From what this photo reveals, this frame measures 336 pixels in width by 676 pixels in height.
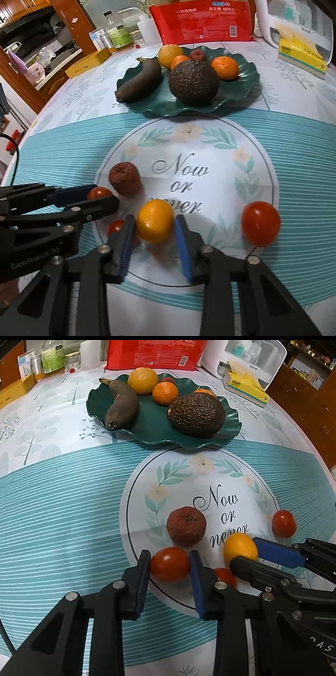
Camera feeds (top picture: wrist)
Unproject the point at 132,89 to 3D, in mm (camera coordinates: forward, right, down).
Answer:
(208, -49, -117)

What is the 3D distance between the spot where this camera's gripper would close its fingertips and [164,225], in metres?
0.015

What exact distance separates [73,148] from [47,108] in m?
0.360

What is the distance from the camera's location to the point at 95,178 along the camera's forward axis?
183 millimetres

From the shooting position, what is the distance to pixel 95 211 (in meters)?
0.116

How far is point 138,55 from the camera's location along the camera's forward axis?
396 millimetres

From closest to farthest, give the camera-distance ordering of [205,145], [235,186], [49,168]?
[235,186], [205,145], [49,168]

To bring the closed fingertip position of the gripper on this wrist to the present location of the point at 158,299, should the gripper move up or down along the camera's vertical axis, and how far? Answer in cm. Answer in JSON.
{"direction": "down", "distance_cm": 6.8}

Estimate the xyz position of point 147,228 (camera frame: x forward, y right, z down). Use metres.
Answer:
(0.111, -0.014, 0.045)

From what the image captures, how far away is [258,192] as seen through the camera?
13.0 cm

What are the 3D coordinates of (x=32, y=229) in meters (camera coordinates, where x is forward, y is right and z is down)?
(0.063, -0.081, 0.036)

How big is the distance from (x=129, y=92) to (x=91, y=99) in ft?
0.524

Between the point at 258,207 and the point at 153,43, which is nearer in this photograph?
the point at 258,207

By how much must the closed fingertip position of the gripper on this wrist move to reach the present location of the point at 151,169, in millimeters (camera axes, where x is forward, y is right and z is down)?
(44, -8, -43)

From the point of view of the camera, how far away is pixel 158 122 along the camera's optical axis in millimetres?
204

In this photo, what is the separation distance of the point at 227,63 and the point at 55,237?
0.281 m

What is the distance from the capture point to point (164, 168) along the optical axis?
16.6 cm

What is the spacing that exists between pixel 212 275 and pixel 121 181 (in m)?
0.111

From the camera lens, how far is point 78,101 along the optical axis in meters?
0.329

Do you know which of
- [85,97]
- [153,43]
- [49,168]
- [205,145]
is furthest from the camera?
[153,43]

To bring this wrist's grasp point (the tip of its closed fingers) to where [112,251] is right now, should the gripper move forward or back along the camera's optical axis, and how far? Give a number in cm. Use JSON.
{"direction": "back", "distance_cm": 5.2}

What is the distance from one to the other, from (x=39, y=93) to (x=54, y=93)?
21.2 cm

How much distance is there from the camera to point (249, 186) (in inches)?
5.30

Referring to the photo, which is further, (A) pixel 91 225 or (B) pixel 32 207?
(A) pixel 91 225

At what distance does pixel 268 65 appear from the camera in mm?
235

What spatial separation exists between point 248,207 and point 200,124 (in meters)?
0.115

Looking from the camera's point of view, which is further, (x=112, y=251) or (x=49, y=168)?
(x=49, y=168)
